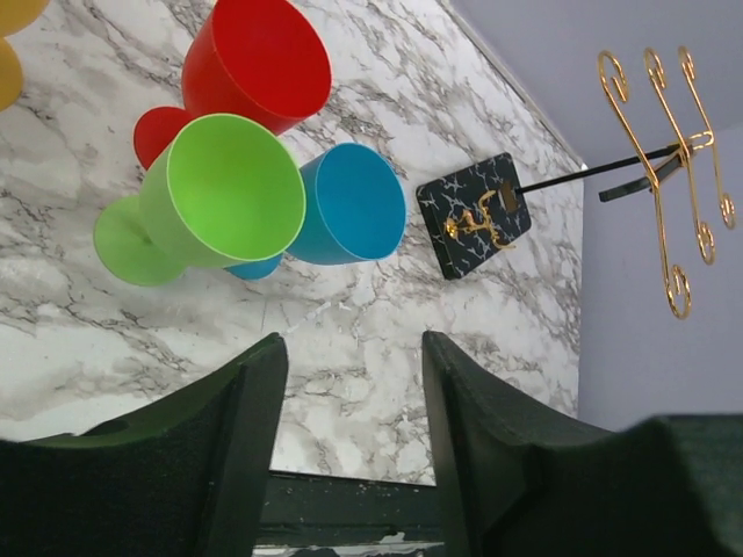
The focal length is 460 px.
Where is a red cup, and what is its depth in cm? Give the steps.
Position in the image: (257, 64)
Opposite edges: (190, 48), (331, 78)
Apparent size = √((331 − 190)² + (78 − 48)²) = 144 px
Real size ≈ 8.9 cm
Depth = focal length × real size / apparent size = 460 × 8.9 / 144 = 28.4 cm
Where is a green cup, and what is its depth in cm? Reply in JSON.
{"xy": [221, 202], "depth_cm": 31.4}
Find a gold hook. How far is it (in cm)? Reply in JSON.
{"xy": [677, 287], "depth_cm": 41.6}
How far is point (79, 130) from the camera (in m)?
0.345
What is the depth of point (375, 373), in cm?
52.8
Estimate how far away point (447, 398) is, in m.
0.099
